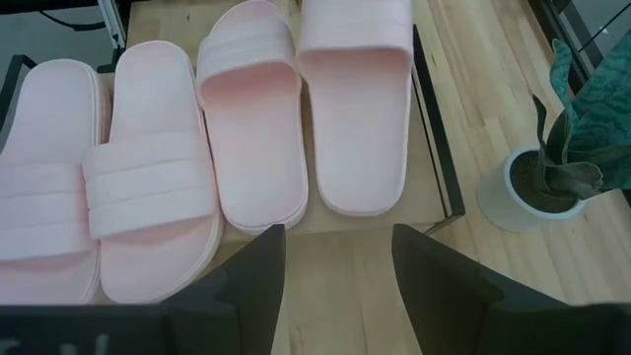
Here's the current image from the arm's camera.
> Ignoring left-right and up-down, how far ahead of the fingers along the approach axis is the wide strap at pixel column 150, row 178?
136 millimetres
> How far forward is the potted plant at pixel column 542, row 192, measured from the fingertips along where the gripper points?
239 millimetres
> In which lateral direction, left or right, does the wide strap at pixel column 150, row 178 sit relative to the gripper?
left
> For alignment with the potted plant at pixel column 542, row 192, would you move the gripper left or right?
right
